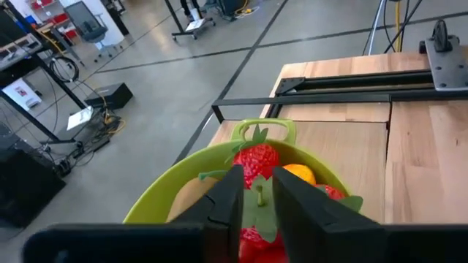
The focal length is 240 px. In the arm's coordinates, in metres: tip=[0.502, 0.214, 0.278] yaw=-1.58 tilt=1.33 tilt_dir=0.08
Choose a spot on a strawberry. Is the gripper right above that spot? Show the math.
Strawberry: at (258, 219)
Spot straight below the gripper: (272, 208)
Offset right in the image ≈ -0.008 m
Offset up in the image ≈ -0.005 m
Image right, in the arm's axes = (cos(yaw), sin(yaw)) = (cos(-1.58), sin(-1.58)) = (-0.009, -1.000)
Image up, in the arm's axes = (-sin(yaw), cos(yaw)) = (1.000, -0.009)
Move = offset right × image right + offset up × image up = -0.008 × (-0.009, -1.000) + (-0.005) × (1.000, -0.009) = (-0.005, 0.008) m
Goal = tip + move = (0.502, 0.214) + (-0.005, 0.008) = (0.497, 0.222) m
Distance to move = √((-0.005)² + 0.008²) = 0.009 m
Lined up (within 0.02 m)? 0.009 < 0.02, so yes
